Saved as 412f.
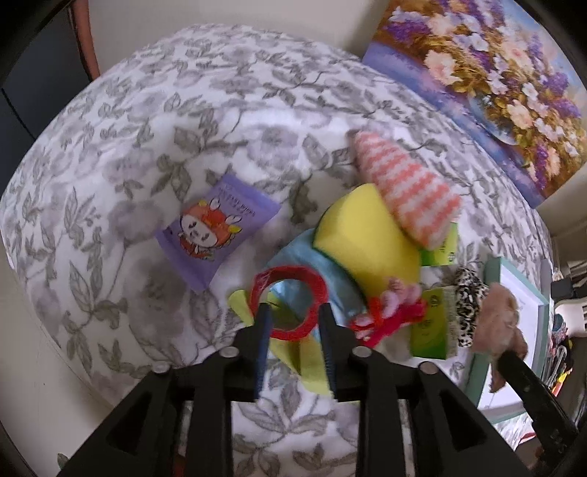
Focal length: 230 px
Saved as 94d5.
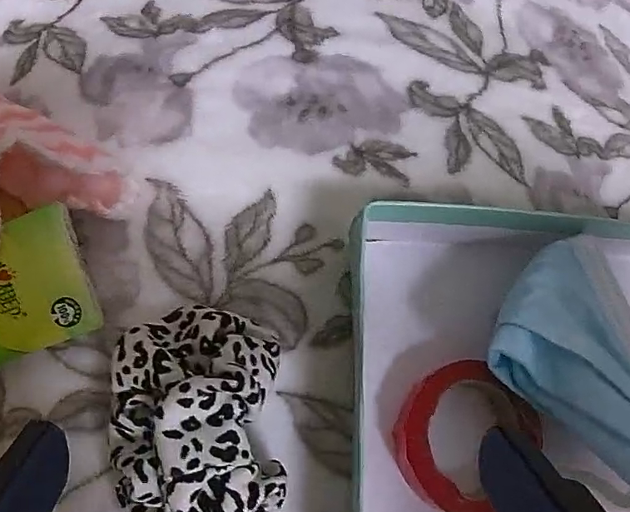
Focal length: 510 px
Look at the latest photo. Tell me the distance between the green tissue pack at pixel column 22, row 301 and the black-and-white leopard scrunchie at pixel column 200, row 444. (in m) Looks like 0.079 metres.
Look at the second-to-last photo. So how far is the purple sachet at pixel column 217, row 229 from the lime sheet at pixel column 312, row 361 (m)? It's about 0.116 metres.
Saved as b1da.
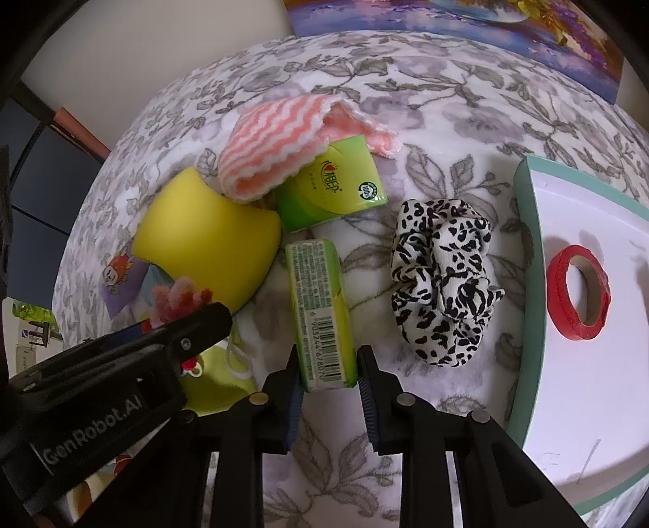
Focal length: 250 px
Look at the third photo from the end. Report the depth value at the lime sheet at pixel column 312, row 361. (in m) 0.142 metres or so.
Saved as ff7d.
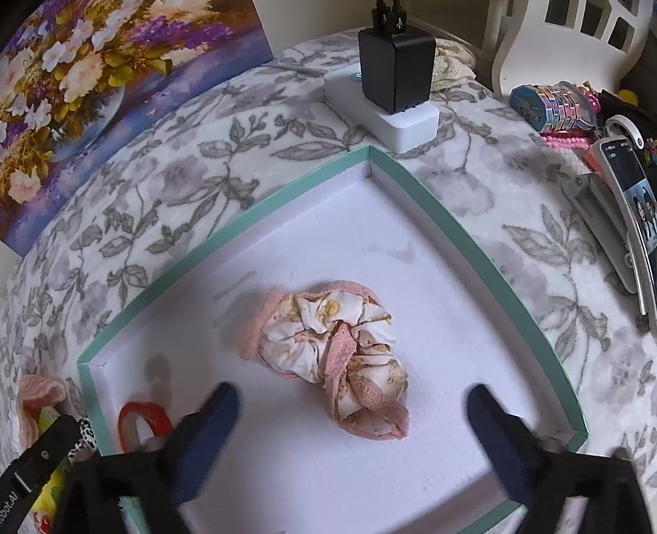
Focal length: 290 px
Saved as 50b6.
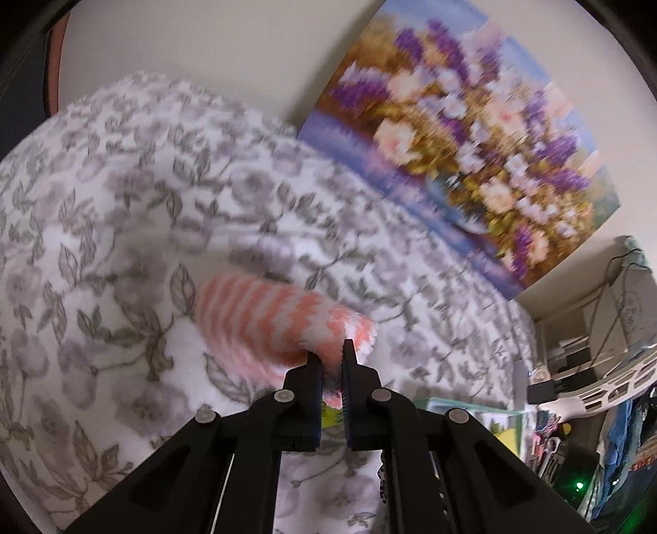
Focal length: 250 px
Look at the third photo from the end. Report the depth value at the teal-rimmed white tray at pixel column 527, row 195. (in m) Estimated at 0.105 metres.
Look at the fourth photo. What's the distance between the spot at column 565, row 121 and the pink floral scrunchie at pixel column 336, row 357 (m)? My estimate is 0.320 metres.
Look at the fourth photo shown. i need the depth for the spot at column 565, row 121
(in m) Maybe 0.194 metres.
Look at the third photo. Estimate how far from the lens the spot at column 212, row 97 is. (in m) 0.273 metres from the camera.
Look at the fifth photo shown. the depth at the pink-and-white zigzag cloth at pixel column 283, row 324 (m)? About 0.123 metres.
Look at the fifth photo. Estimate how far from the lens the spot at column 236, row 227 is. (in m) Depth: 0.267 metres.
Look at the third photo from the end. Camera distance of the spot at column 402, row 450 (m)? Close to 0.064 metres.
